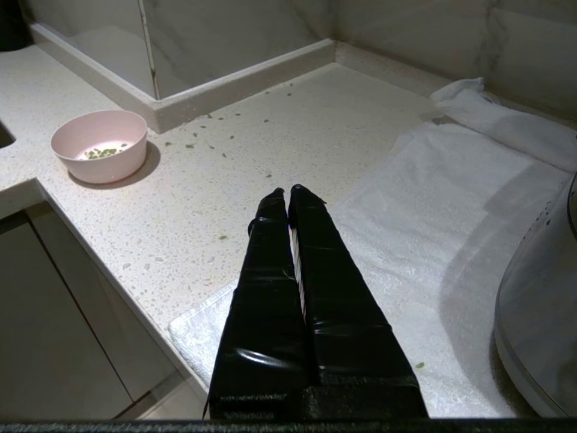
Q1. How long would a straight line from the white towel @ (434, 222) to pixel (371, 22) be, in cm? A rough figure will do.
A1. 46

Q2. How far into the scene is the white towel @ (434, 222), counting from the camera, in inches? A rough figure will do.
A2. 18

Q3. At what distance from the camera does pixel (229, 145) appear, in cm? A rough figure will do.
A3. 56

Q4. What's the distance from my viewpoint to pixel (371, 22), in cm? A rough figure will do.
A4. 73

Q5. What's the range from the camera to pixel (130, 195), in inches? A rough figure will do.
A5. 18

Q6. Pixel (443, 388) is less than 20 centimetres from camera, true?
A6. No

